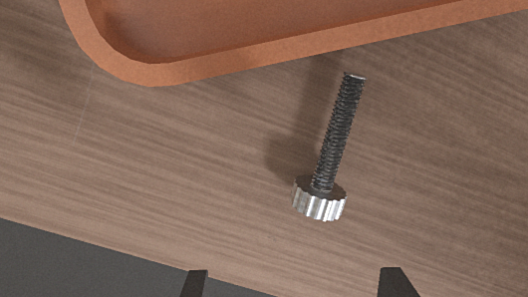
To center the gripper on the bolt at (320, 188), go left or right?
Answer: I'm going with right.
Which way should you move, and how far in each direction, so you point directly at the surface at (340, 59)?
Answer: 2 centimeters to the right and 5 centimeters up, then it's aligned.
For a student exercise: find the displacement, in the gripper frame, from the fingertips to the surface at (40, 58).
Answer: You'd move 8 centimeters to the left, 5 centimeters up and 5 centimeters forward.
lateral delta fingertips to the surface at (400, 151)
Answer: 5 centimeters to the right.
